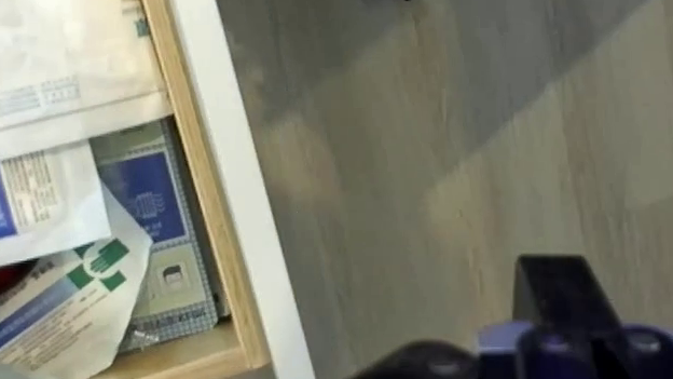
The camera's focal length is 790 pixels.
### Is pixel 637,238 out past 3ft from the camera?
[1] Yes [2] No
1

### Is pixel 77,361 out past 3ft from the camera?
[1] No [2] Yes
1

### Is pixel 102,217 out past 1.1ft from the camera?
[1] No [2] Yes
2

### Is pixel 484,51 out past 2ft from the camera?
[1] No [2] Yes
2

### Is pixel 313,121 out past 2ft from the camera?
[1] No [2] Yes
2

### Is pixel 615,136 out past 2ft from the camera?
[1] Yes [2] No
1

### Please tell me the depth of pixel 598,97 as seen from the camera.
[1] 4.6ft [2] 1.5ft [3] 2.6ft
1

